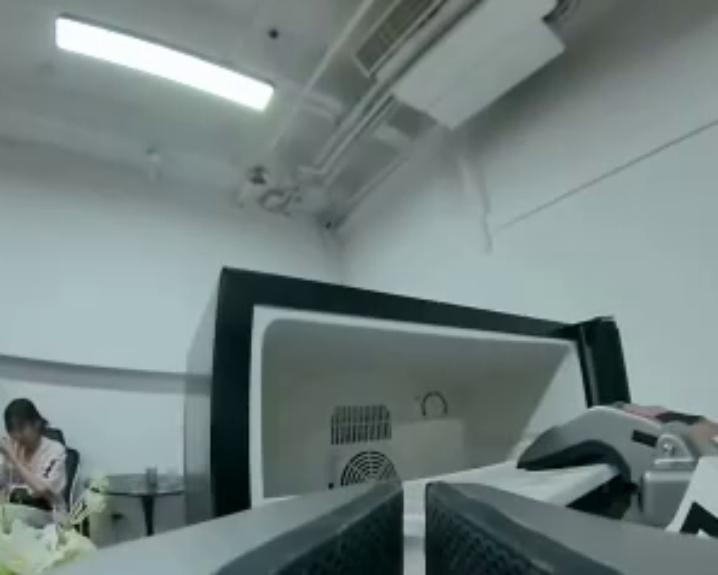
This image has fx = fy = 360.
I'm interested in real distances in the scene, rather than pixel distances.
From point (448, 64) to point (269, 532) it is 2.16m.
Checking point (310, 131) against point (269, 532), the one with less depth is point (269, 532).
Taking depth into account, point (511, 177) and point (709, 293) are 1.26m apart.
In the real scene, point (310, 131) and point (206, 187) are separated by 1.08m, point to point.
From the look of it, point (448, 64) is 1.76m from the camera.
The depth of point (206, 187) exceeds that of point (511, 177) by 1.13m.
